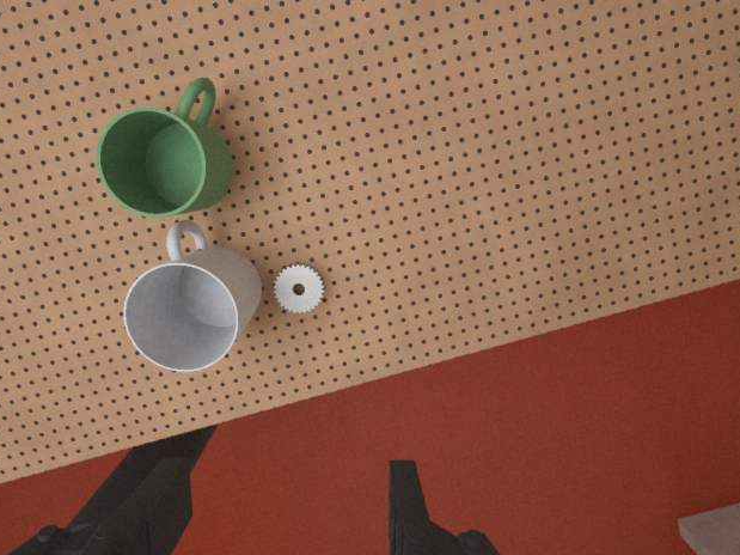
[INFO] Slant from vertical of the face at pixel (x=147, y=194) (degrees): 0 deg
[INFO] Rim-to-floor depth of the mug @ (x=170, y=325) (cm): 10.9 cm
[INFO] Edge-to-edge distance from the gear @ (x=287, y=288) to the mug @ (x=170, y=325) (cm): 1.4 cm
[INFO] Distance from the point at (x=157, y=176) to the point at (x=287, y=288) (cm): 16.1 cm
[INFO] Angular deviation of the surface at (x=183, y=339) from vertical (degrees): 1 deg
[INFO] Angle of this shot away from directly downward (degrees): 11 deg
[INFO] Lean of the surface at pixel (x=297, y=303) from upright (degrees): 90 deg
